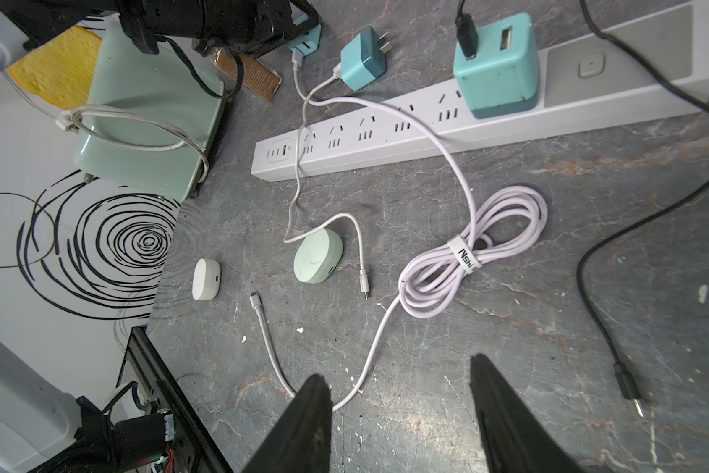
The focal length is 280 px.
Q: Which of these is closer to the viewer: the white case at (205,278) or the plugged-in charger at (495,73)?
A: plugged-in charger
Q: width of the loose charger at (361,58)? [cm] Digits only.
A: 6.3
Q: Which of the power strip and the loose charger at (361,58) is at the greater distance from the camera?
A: loose charger
